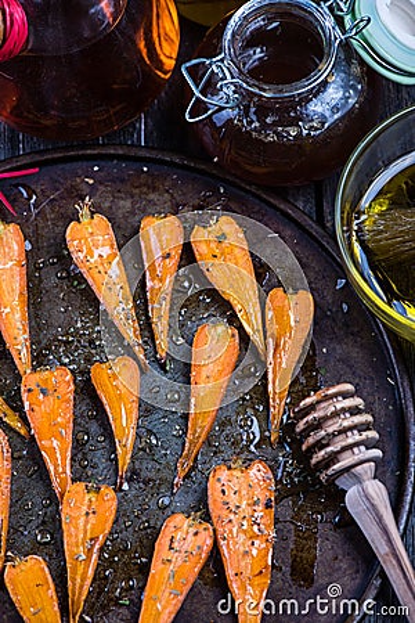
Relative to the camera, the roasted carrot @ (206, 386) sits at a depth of 69.6 centimetres.
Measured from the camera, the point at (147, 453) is 69.2 centimetres away.
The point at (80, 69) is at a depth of 66.2 centimetres.
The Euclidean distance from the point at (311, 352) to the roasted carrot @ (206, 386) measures 5.5 centimetres.
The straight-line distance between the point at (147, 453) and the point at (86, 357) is 5.6 centimetres.
